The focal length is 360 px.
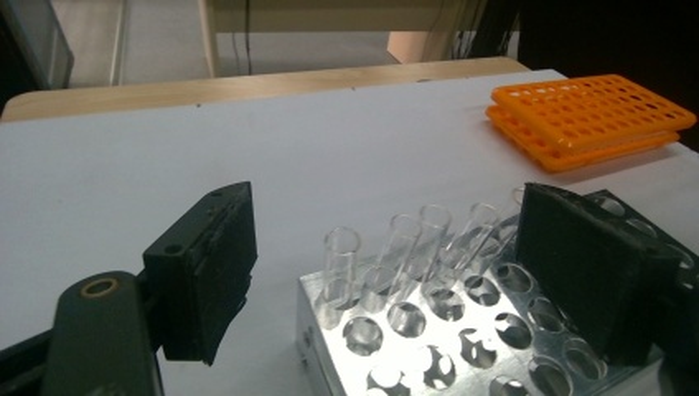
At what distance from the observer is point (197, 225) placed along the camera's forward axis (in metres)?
0.075

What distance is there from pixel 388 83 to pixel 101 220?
16.82 inches

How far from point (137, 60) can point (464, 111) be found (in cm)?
204.7

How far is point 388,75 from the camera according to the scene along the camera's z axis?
57.8cm

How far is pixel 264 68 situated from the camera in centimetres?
198.6

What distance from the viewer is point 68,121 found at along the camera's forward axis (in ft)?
1.178

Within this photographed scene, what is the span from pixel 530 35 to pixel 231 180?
1.513 m

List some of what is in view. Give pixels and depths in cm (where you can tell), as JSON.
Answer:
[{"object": "tubes", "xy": [412, 240]}, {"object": "metal rack", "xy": [462, 329], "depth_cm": 16.7}]

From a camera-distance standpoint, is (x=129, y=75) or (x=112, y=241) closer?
(x=112, y=241)

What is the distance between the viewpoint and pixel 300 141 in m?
0.385

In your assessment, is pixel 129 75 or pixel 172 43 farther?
pixel 172 43

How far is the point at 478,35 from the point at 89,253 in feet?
5.388

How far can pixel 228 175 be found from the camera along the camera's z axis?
331mm

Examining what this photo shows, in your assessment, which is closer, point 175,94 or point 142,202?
point 142,202

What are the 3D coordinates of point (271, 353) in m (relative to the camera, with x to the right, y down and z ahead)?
(-0.047, 0.097, 0.221)

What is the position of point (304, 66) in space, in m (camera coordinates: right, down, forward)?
(-0.252, -0.754, 2.065)

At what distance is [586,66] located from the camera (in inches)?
47.10

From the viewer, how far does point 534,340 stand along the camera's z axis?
0.551 feet
